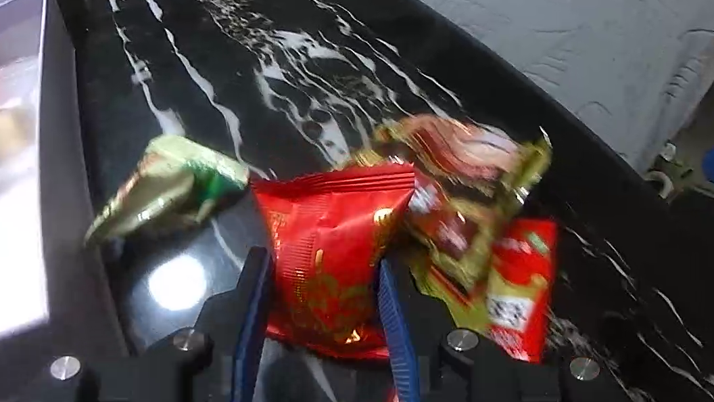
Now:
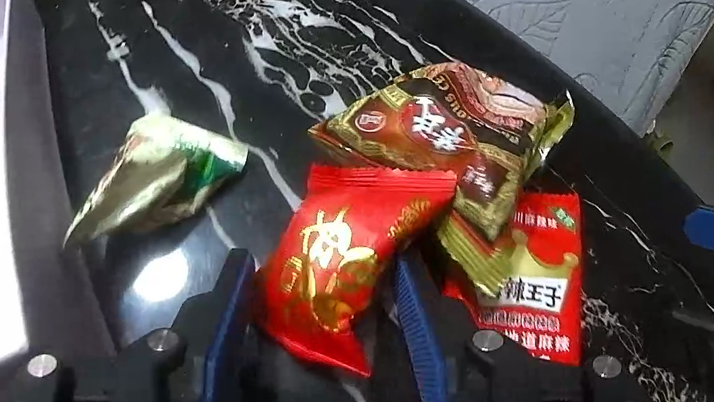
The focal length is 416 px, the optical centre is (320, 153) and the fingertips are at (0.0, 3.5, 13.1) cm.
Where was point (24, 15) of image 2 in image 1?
[57, 38]
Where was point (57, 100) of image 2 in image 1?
[84, 118]
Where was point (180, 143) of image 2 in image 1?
[190, 161]
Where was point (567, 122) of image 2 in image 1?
[545, 159]
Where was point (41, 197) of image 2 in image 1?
[68, 201]
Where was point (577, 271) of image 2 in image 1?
[546, 292]
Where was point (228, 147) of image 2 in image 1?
[233, 167]
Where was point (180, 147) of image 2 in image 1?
[191, 165]
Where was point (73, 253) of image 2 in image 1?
[92, 250]
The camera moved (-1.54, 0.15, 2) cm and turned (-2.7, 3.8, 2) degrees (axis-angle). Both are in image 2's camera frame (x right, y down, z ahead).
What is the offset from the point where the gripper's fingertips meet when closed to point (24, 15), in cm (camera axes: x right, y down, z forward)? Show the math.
In image 1: (57, 38)
Lens distortion: too large to triangulate
Estimated depth ≈ 16.8 cm
Right of the camera ≈ -15.5 cm
Down from the camera ≈ -7.2 cm
From the fingertips = (right, down, depth) - fingertips = (-15.5, -7.2, 16.8) - (0.0, 3.5, 13.1) = (-15.5, -10.7, 3.7) cm
Between the fingers? no
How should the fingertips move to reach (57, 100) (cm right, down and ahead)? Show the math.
In image 1: (84, 118)
Lens distortion: too large to triangulate
Estimated depth ≈ 18.2 cm
Right of the camera ≈ -13.6 cm
Down from the camera ≈ -2.7 cm
From the fingertips = (right, down, depth) - fingertips = (-13.6, -2.7, 18.2) - (0.0, 3.5, 13.1) = (-13.6, -6.2, 5.1) cm
Between the fingers? no
